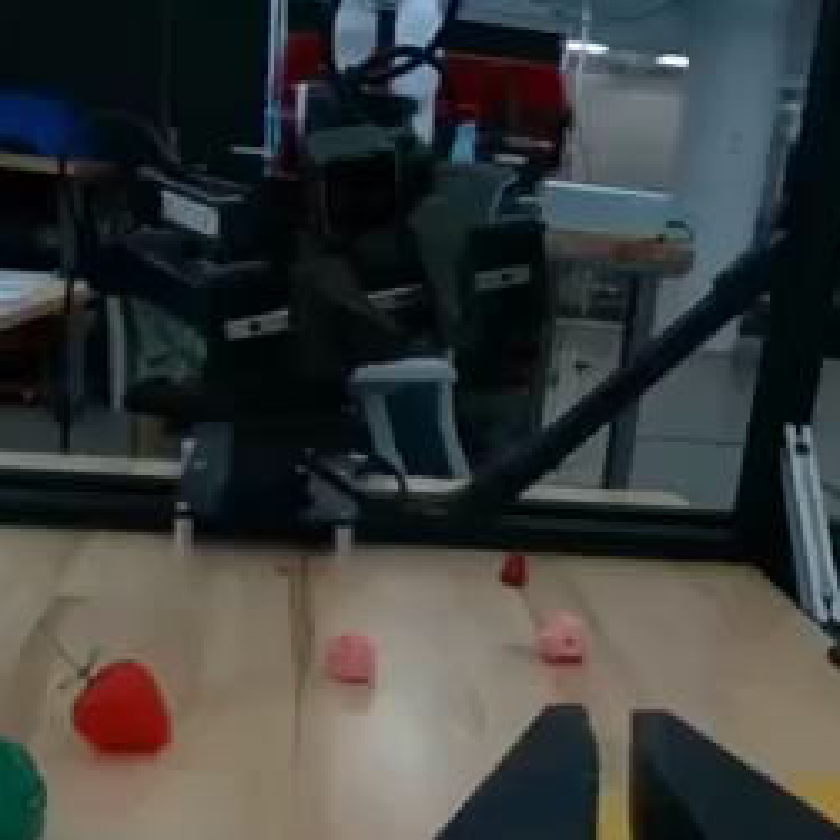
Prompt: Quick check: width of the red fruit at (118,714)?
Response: The red fruit at (118,714): about 37 mm.

